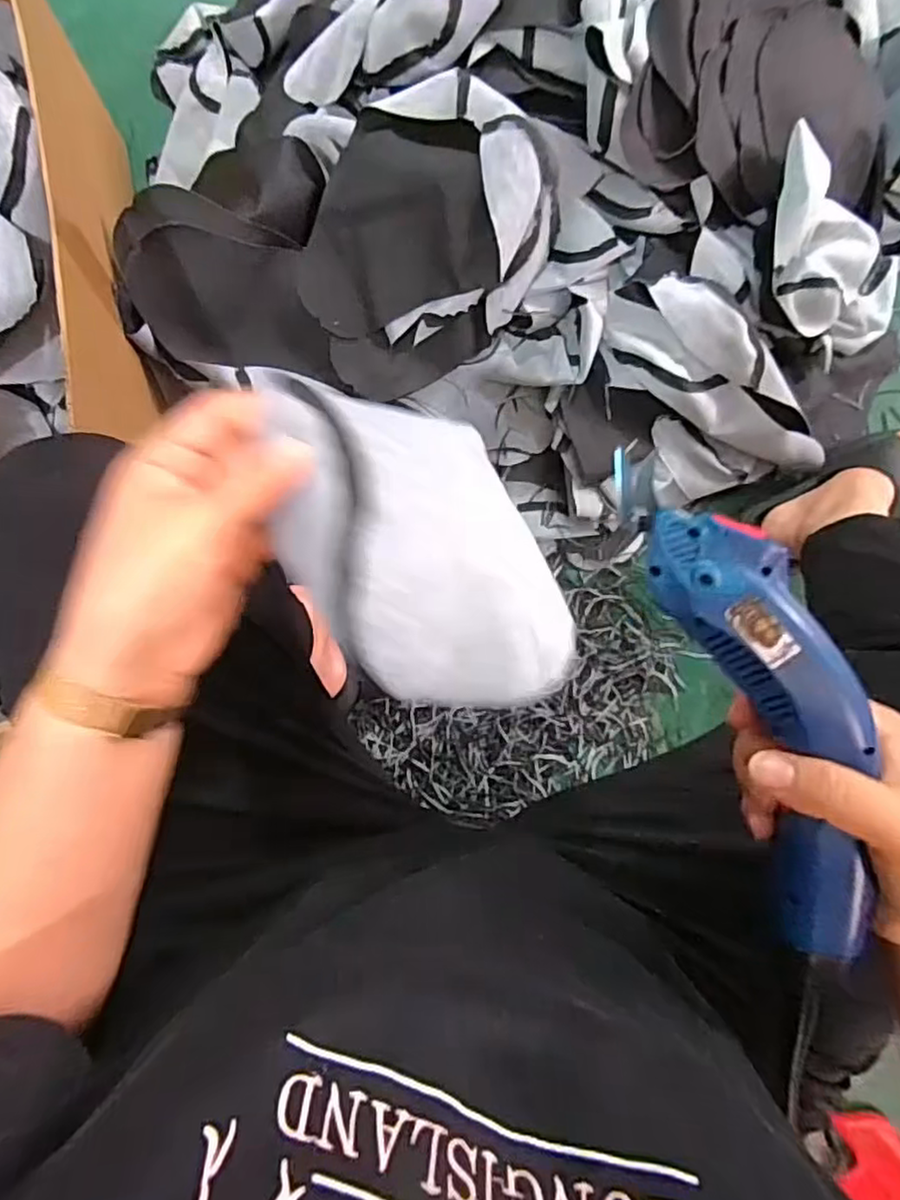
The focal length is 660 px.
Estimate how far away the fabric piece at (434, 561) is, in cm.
32.0
